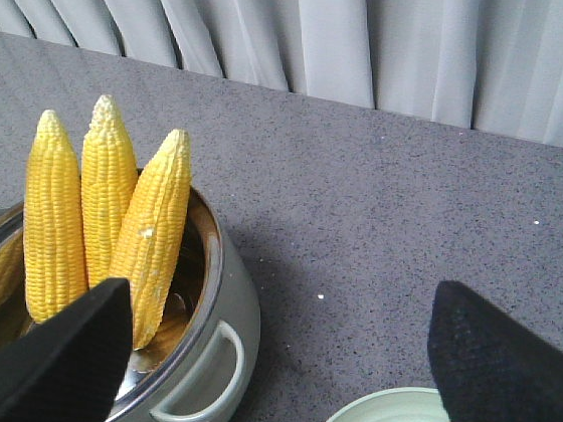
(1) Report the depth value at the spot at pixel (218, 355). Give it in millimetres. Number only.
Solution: 342
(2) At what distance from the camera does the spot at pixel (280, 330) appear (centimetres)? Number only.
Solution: 47.0
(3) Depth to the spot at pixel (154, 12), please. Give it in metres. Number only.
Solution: 0.739
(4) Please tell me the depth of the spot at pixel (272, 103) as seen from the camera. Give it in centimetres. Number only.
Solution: 69.5
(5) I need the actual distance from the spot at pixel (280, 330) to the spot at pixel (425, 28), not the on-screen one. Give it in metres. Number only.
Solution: 0.356
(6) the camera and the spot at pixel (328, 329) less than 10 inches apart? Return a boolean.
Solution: False
